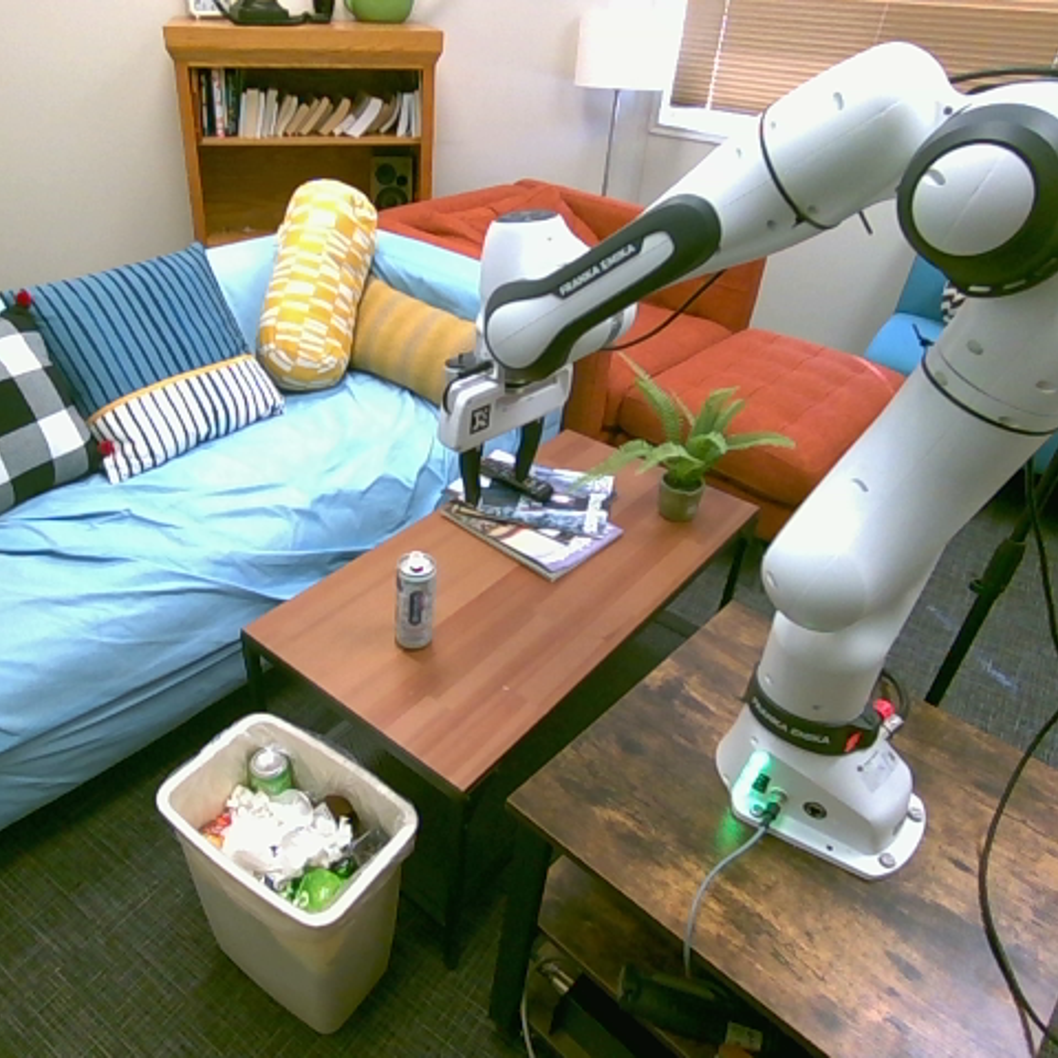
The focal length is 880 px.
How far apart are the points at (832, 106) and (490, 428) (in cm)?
48.1
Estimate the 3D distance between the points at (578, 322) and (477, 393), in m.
0.202
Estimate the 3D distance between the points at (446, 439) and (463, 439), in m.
0.020
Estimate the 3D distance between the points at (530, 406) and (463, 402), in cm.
12.0
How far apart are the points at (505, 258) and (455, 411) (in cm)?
17.1
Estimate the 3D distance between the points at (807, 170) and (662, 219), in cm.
11.2
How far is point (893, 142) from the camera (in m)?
0.631
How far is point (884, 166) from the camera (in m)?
0.647
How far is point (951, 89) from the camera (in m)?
0.617
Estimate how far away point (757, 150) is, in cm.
69.1
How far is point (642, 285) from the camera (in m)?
0.753
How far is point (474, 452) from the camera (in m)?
1.040
